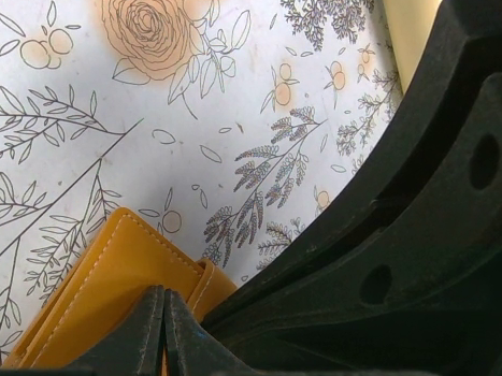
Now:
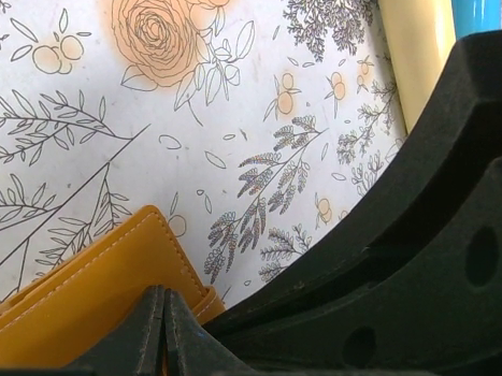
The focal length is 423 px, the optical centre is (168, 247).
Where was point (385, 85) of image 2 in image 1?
[387, 73]
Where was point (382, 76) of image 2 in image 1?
[383, 65]
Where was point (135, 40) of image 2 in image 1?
[127, 32]
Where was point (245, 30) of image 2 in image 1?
[241, 20]
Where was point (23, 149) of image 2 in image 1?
[12, 147]
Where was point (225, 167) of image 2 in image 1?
[220, 160]
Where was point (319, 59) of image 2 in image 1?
[318, 48]
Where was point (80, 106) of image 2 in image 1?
[70, 102]
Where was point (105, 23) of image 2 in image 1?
[95, 15]
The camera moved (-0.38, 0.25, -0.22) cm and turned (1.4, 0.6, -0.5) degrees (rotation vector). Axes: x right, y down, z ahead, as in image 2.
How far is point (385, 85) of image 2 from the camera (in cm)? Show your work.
Same point in image 1: (387, 73)
Lens distortion: small
Without the rotation = (387, 73) rotated by (-1.4, -0.6, 0.5) degrees = (381, 88)
Parallax in x = 381 - 385 = -4 px, too small to triangulate
Depth by eye ≈ 25.9 cm
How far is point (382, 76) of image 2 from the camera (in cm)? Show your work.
Same point in image 1: (383, 65)
Lens distortion: small
Without the rotation = (383, 65) rotated by (-1.4, -0.6, 0.5) degrees = (377, 80)
Parallax in x = 377 - 382 = -5 px, too small to triangulate
Depth by eye ≈ 25.7 cm
